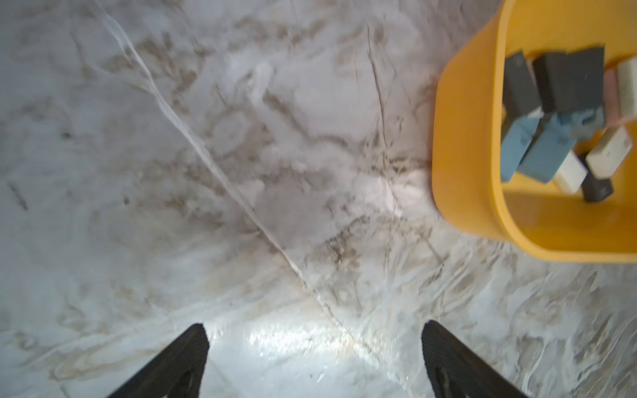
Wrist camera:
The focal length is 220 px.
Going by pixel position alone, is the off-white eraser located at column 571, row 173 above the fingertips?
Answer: yes
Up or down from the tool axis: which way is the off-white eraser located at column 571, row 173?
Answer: up
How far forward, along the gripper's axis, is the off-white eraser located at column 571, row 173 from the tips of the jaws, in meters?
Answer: 0.134
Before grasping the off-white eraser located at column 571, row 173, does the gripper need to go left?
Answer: no
